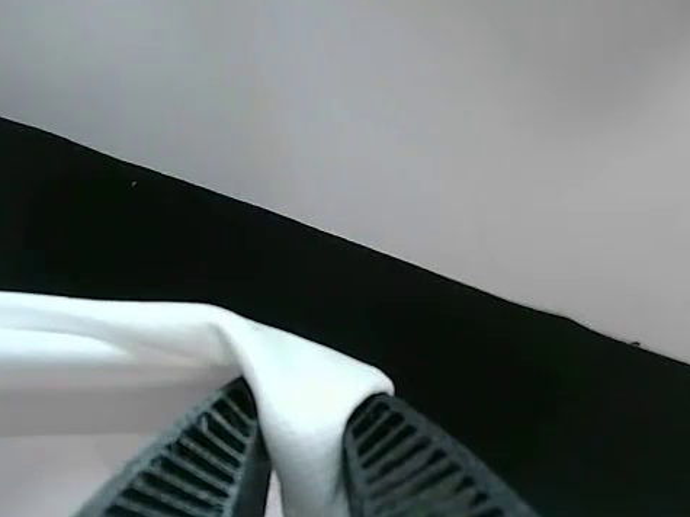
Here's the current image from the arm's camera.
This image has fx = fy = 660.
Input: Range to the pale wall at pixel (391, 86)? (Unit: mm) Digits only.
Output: 307
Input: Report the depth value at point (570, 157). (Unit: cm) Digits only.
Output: 32
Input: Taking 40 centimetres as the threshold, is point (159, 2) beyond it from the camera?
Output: No
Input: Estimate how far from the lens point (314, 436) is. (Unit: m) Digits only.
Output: 0.11
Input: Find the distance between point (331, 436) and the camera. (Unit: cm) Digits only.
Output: 11
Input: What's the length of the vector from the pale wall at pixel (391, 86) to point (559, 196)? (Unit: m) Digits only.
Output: 0.10
